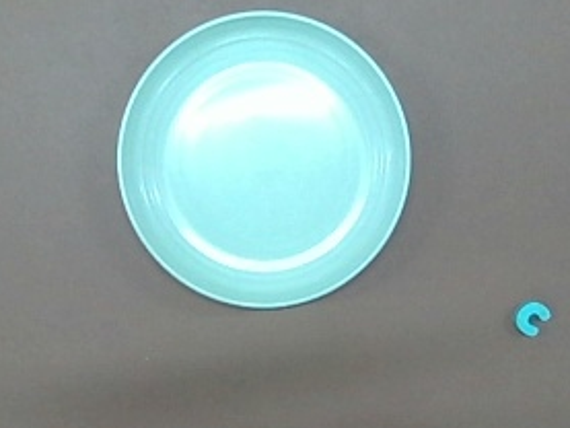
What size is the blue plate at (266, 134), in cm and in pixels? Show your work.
Actual size ≈ 19.8 cm
Opposite edges: (159, 56), (368, 264)
Apparent size = √((368 - 159)² + (264 - 56)²) = 295 px
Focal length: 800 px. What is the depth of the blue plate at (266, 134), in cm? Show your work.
Depth = focal length · actual size / apparent size = 800 · 19.8 / 295 = 53.7 cm
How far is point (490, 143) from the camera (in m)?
0.563
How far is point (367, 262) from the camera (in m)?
0.548
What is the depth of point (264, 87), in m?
0.547
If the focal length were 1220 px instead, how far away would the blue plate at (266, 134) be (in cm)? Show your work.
Depth = focal length · actual size / apparent size = 1220 · 19.8 / 295 = 81.9 cm
